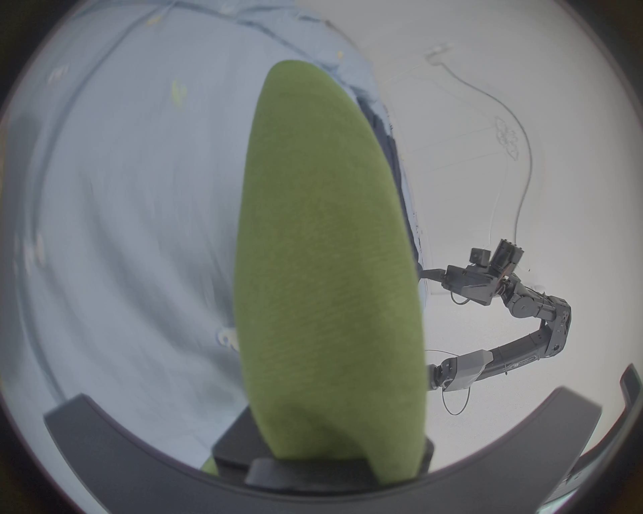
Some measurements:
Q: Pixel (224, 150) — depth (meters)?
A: 0.166 meters
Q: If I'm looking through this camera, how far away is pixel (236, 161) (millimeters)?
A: 178 millimeters
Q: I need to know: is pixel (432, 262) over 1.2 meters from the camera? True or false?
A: false
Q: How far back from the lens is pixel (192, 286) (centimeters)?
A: 13.6 centimeters
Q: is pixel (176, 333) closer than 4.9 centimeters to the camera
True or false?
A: false
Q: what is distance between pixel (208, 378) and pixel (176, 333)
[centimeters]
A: 5.6 centimeters
